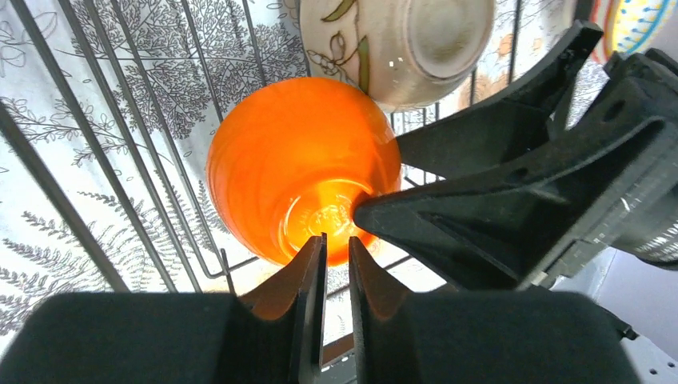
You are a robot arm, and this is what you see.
From the hand's current position, the orange bowl located at column 305, row 155 is to the left.
The remaining forward travel before the fingers are even with the orange bowl located at column 305, row 155 is 32 millimeters.
